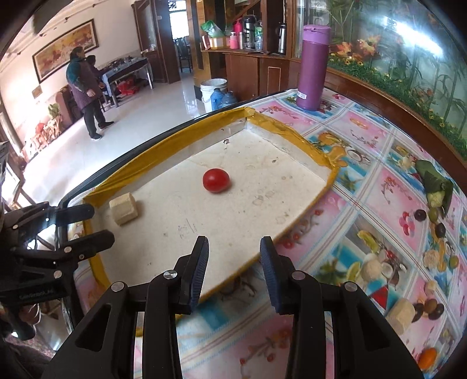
Turning the picture 90 degrees clockwise into portrait, which half would hold the purple tumbler, the bottom or top? Bottom.
From the camera's view, does putting your hand on the left side of the wooden block @ (x=124, y=209) and pushing move the wooden block @ (x=124, y=209) toward the red tomato @ (x=216, y=180)? Yes.
Towing the wooden block @ (x=124, y=209) and the purple tumbler away from the lens together, is the purple tumbler the trailing one? No.
If you nudge a selection box from the red tomato @ (x=216, y=180) to the wooden block @ (x=124, y=209) on this image using arrow keys, do you press right or left? Left.
As a diptych made by cutting this image in two, which panel omits the purple tumbler, right or left? Left.
If you crop this photo a little at a time from the bottom edge, which of the red tomato @ (x=216, y=180) or the purple tumbler gets cut off first? The red tomato.
